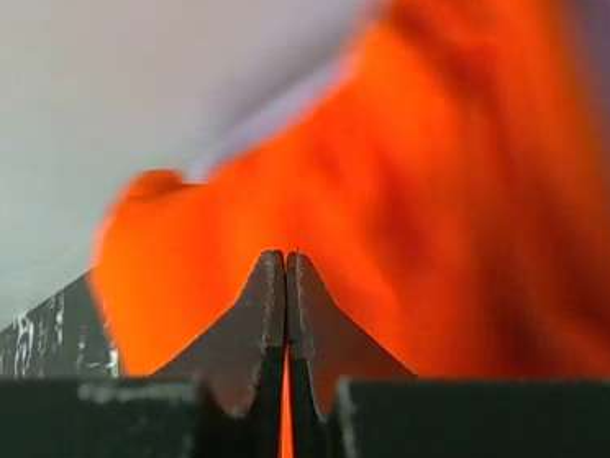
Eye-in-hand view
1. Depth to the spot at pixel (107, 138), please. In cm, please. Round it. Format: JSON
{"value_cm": 32}
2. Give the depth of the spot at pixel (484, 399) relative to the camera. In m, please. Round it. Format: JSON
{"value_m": 0.03}
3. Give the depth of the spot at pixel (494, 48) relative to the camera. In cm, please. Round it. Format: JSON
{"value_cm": 14}
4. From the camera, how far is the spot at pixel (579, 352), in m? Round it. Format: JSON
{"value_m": 0.13}
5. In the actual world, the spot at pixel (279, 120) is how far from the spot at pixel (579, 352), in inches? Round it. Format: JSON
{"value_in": 7}
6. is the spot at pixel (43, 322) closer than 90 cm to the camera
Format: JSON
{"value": true}
